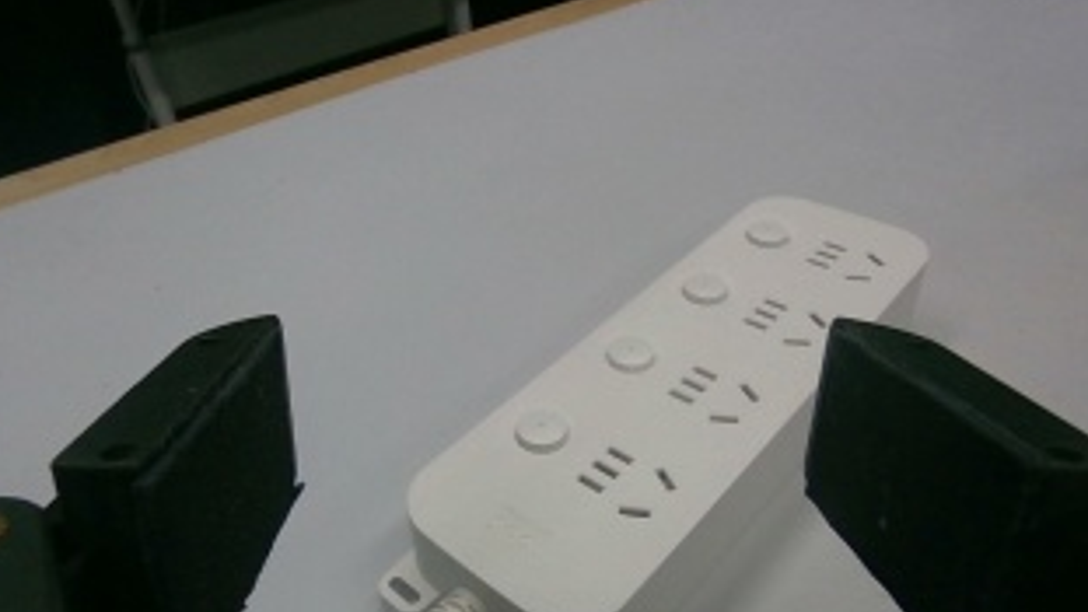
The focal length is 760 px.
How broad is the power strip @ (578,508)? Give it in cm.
The true width of the power strip @ (578,508) is 7 cm.
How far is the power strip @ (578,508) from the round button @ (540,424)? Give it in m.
Taking depth into account, the power strip @ (578,508) and the round button @ (540,424) are 0.03 m apart.
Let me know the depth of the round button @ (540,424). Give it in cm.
Seen from the camera, the round button @ (540,424) lies at a depth of 21 cm.
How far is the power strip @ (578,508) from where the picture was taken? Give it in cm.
Looking through the camera, the power strip @ (578,508) is about 19 cm away.
